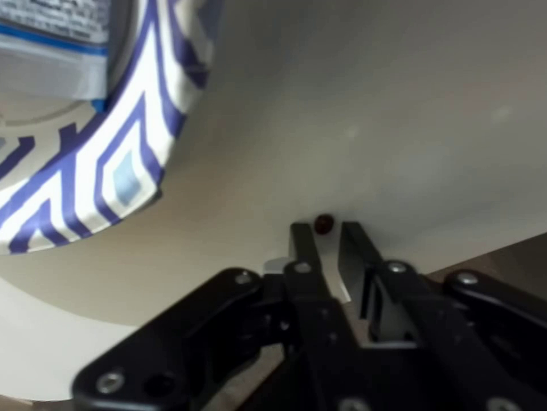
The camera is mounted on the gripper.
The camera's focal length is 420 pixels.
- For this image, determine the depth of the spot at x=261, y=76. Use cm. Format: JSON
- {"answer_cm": 13.3}
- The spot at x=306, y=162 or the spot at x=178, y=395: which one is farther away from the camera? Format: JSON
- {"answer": "spot at x=306, y=162"}
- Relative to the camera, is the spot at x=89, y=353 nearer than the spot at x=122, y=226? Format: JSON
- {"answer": false}
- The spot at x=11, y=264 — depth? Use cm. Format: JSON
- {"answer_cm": 17.5}
